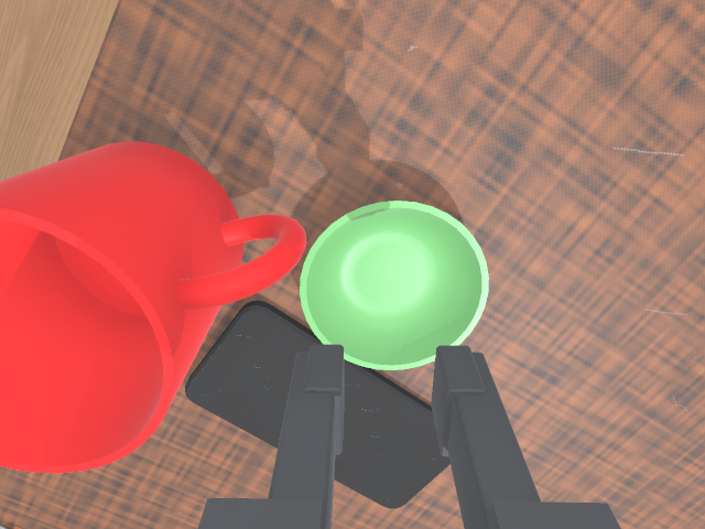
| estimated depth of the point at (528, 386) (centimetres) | 25.7 |
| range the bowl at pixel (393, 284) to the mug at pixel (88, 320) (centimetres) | 14.3 |
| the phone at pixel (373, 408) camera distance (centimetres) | 25.2 |
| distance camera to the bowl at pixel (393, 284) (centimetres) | 22.8 |
